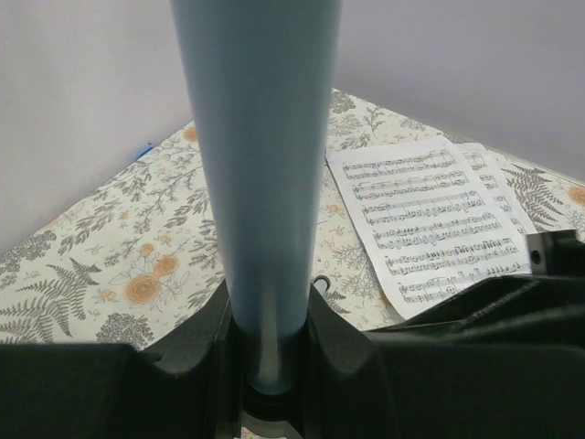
Let me know the depth of the spot at (228,228). In cm, please.
6.7
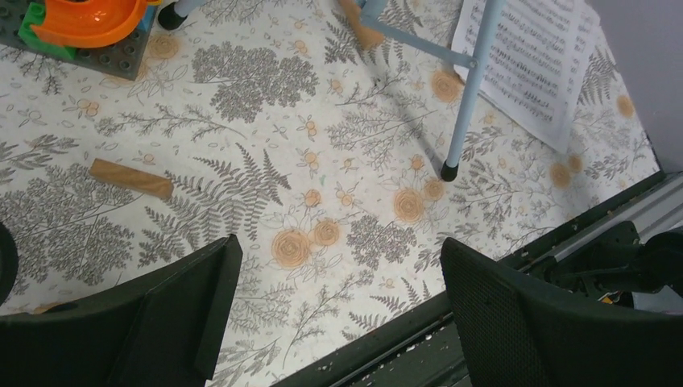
Let me know the depth of the spot at (403,92). In cm, please.
43.1
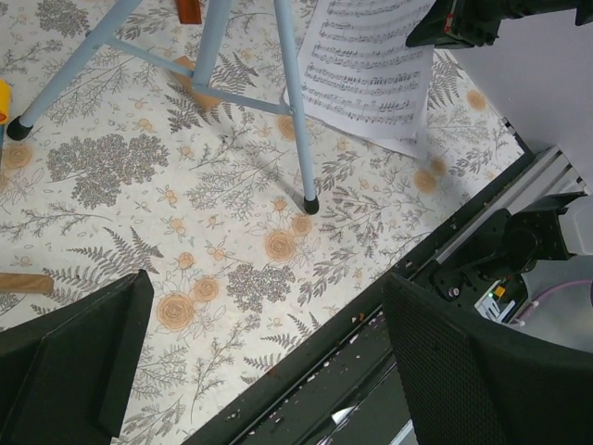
Let me know the depth of the spot at (401,323). In cm, please.
12.8
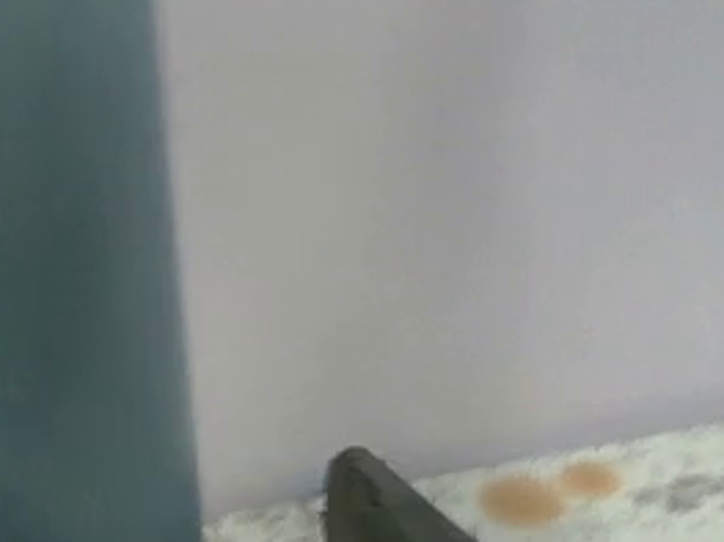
Let me know the depth of the spot at (15,50). In cm, please.
6.2
